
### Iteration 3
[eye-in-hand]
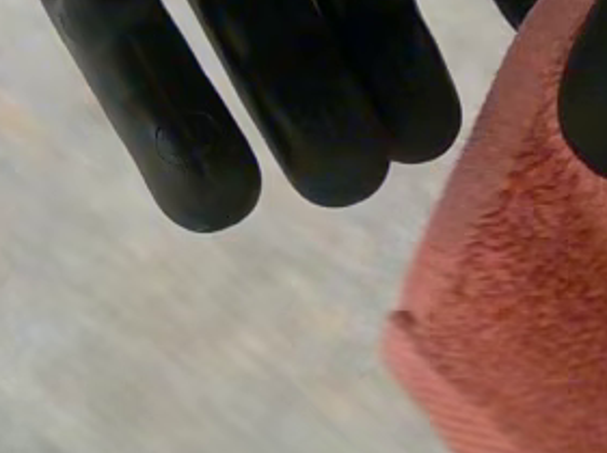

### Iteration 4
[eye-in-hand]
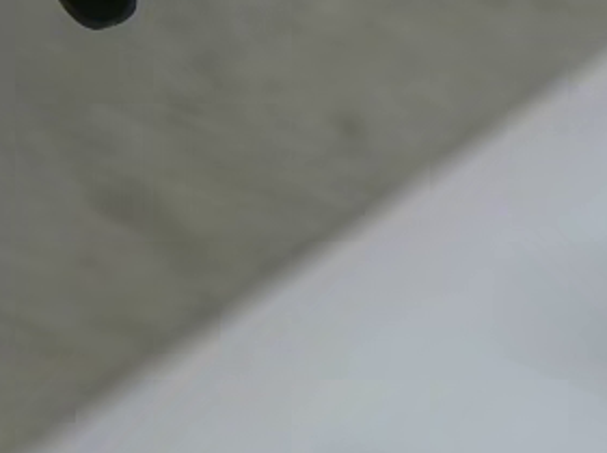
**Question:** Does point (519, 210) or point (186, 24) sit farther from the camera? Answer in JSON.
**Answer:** {"value": "point (186, 24)"}

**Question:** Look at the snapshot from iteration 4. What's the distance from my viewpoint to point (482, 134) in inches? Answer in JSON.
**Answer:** {"value_in": 29.4}


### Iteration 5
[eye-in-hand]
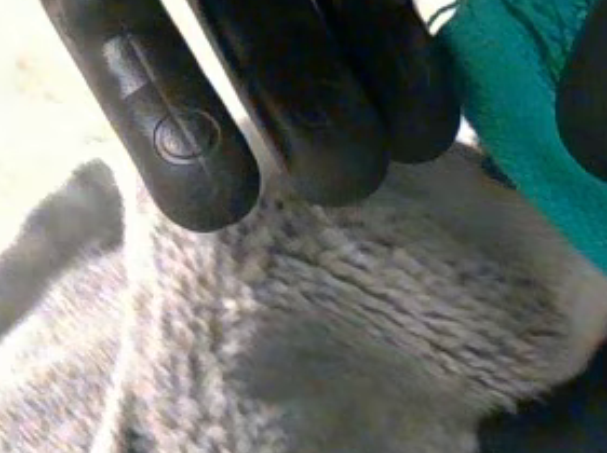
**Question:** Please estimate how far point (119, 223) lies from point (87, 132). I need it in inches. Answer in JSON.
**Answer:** {"value_in": 13.7}

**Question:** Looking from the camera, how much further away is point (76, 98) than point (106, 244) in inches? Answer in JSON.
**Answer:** {"value_in": 12.8}

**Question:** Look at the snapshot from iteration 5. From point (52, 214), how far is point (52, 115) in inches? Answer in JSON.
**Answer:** {"value_in": 13.7}


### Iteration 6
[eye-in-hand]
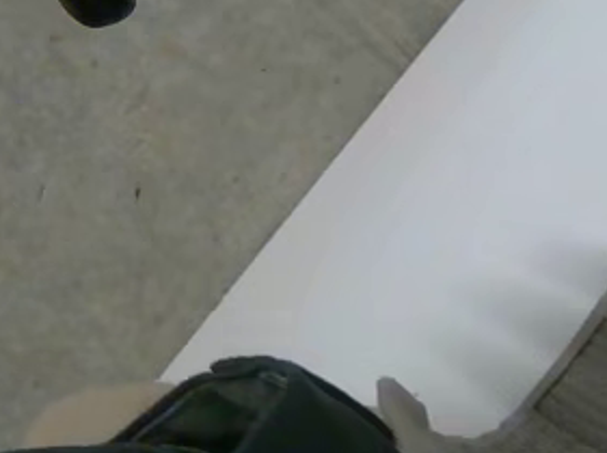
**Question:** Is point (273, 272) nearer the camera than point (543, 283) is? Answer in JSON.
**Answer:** {"value": false}

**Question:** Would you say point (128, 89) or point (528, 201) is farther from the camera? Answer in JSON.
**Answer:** {"value": "point (128, 89)"}


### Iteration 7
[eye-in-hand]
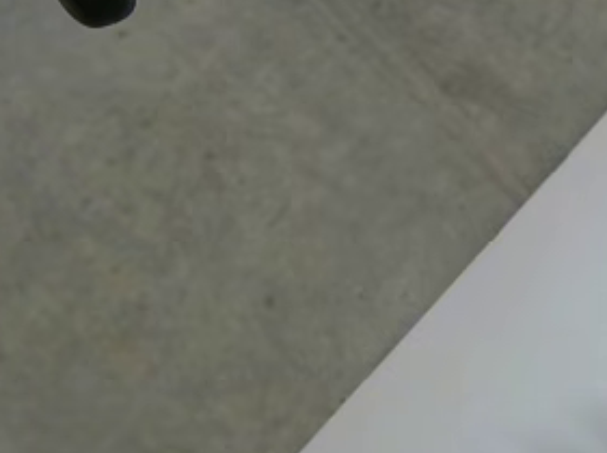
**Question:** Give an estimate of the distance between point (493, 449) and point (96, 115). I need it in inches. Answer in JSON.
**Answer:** {"value_in": 15.1}


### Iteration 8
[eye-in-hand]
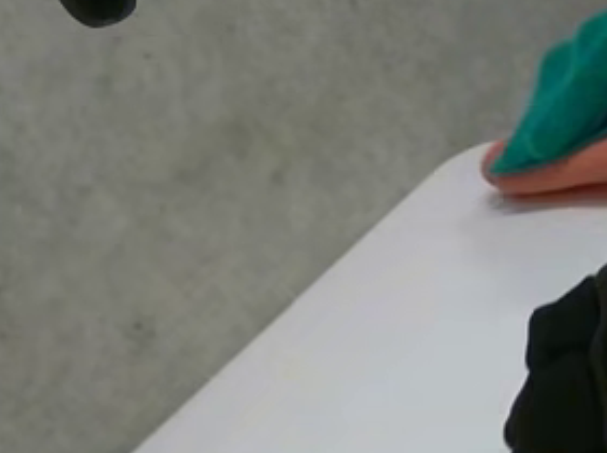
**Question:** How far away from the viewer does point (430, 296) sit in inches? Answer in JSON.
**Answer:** {"value_in": 25.5}

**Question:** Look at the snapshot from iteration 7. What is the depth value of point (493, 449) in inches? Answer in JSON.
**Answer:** {"value_in": 17.4}

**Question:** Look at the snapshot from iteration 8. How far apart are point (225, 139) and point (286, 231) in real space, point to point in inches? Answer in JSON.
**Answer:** {"value_in": 4.2}

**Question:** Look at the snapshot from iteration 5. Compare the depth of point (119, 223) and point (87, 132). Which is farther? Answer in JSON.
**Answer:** {"value": "point (87, 132)"}

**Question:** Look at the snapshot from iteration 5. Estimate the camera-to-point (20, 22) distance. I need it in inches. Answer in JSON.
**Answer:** {"value_in": 21.3}

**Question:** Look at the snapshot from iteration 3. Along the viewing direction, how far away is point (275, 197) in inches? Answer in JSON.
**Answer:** {"value_in": 22.8}

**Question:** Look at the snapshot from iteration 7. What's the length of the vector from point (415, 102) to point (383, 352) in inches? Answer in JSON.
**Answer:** {"value_in": 8.1}

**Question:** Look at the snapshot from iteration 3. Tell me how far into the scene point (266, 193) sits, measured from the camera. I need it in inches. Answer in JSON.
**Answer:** {"value_in": 22.8}

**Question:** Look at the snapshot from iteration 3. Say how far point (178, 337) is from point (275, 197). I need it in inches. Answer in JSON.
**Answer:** {"value_in": 4.4}

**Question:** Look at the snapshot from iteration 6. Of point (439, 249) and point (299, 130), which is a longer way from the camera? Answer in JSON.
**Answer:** {"value": "point (299, 130)"}

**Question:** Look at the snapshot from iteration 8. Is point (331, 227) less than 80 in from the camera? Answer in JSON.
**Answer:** {"value": true}

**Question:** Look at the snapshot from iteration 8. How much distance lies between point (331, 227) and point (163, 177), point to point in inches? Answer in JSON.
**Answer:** {"value_in": 7.4}

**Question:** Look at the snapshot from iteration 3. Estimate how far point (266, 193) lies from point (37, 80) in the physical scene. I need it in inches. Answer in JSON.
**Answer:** {"value_in": 6.3}

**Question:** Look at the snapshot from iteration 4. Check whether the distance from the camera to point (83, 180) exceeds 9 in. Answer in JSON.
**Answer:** {"value": true}

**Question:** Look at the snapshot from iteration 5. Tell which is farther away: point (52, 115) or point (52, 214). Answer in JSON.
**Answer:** {"value": "point (52, 115)"}

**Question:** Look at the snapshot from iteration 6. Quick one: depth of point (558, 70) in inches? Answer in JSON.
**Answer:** {"value_in": 16.6}

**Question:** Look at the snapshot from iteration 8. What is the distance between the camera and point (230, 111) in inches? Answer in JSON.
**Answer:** {"value_in": 32.2}

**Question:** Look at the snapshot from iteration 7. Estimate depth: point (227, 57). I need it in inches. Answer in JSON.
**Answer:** {"value_in": 26.1}

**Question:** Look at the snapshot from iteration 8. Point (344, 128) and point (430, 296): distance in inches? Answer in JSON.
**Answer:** {"value_in": 12.0}

